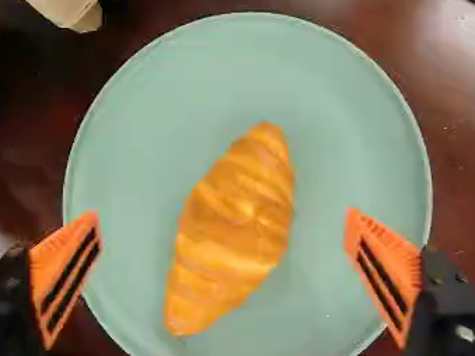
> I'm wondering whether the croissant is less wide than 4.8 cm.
No.
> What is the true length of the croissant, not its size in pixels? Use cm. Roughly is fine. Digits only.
12
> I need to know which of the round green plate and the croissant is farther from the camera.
round green plate
